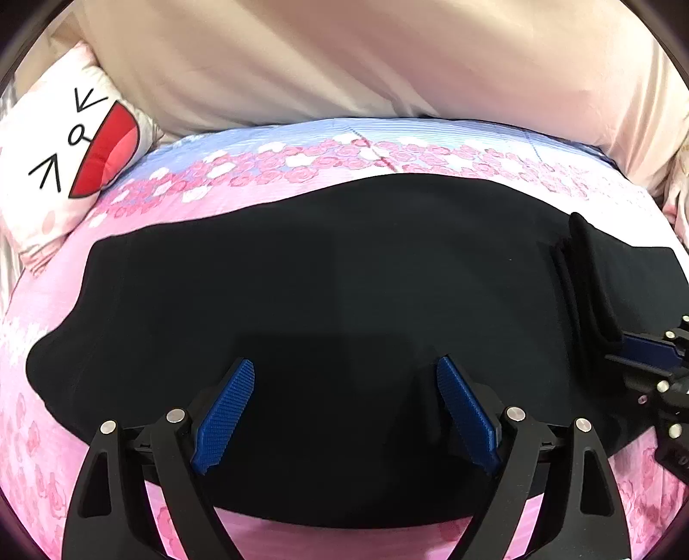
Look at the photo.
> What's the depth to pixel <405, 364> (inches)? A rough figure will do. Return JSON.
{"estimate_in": 5}
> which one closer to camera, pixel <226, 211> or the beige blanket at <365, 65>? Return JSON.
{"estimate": "pixel <226, 211>"}
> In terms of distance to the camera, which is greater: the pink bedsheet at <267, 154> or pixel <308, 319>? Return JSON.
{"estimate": "pink bedsheet at <267, 154>"}
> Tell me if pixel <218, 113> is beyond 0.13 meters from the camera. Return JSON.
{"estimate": true}
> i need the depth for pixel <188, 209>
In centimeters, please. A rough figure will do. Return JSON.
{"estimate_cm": 23}
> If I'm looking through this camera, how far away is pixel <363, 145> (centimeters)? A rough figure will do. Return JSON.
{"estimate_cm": 30}
